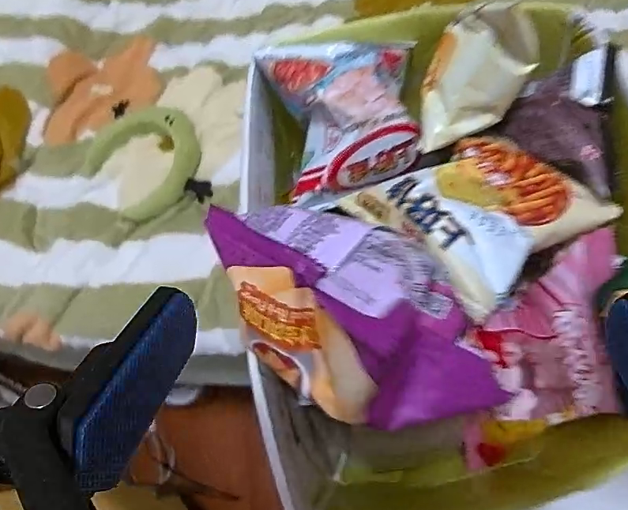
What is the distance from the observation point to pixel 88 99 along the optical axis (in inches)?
27.93

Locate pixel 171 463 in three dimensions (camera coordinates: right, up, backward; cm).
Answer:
(-33.8, -48.2, -101.1)

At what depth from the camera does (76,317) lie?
0.569 metres

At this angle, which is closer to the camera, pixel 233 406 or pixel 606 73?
pixel 606 73

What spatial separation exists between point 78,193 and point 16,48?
324 millimetres

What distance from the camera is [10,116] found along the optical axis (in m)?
0.660

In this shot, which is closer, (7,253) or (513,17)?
(513,17)

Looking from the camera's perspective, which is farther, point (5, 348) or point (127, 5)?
point (127, 5)

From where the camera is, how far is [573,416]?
0.221 meters

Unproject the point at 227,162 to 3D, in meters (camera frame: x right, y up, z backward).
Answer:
(-0.116, 0.119, -0.633)

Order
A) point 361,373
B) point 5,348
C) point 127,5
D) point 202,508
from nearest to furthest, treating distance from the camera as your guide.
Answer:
point 361,373 → point 5,348 → point 127,5 → point 202,508

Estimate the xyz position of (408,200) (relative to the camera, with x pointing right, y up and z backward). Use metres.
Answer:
(0.051, 0.029, -0.257)

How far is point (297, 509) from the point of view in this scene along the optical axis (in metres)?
0.203

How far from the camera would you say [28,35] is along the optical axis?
0.703 meters

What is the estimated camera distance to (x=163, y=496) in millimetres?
899

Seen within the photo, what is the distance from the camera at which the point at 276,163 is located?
0.309 meters

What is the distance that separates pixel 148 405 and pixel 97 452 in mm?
22

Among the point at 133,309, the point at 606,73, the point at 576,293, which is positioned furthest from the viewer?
the point at 133,309

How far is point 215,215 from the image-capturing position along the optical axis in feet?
0.763

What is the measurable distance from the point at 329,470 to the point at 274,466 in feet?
0.243

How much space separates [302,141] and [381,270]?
0.168 metres

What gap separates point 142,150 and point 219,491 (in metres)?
0.739

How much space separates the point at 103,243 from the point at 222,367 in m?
0.220
